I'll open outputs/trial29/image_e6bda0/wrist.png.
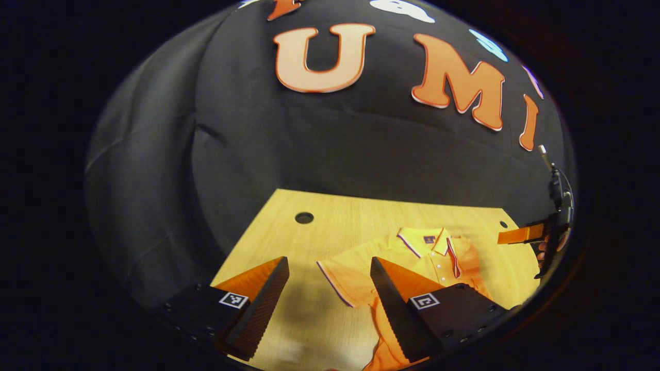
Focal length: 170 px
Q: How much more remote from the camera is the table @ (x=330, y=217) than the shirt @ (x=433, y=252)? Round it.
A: About 15 cm.
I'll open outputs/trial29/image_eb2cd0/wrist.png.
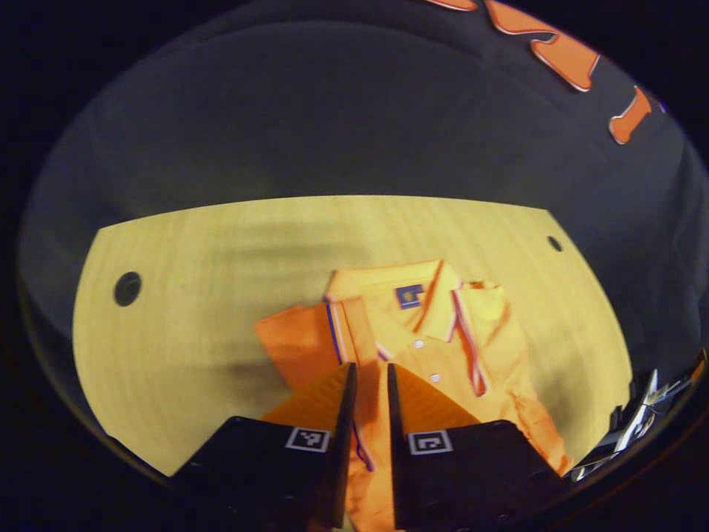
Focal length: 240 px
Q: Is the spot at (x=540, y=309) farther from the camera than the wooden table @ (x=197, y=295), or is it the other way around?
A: The spot at (x=540, y=309).
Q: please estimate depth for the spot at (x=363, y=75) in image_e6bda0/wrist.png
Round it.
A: About 35 cm.
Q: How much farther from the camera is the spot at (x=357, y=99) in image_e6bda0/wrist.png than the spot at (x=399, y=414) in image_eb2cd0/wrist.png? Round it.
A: 31 cm.
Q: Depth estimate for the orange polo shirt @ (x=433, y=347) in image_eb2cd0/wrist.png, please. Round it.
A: About 24 cm.
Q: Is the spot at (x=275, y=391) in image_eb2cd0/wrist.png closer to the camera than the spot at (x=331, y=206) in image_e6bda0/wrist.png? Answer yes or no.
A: Yes.
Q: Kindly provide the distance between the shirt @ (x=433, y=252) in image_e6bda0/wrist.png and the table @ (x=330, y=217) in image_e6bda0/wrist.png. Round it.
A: About 33 cm.
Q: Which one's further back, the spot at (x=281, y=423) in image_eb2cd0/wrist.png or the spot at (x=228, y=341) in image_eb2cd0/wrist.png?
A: The spot at (x=228, y=341) in image_eb2cd0/wrist.png.
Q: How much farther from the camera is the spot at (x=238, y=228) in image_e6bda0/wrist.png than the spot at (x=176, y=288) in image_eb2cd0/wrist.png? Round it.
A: 36 cm.
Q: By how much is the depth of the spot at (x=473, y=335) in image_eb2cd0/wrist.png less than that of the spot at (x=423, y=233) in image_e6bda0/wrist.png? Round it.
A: 18 cm.
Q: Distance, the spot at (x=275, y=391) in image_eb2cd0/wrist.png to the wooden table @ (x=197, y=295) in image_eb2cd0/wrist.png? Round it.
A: About 16 cm.
